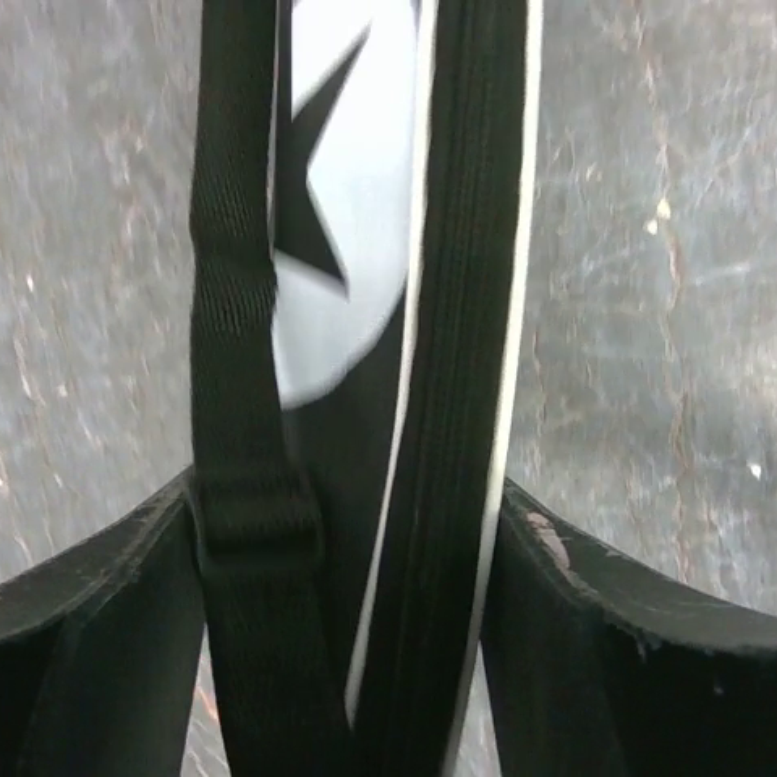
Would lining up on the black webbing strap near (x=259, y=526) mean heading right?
no

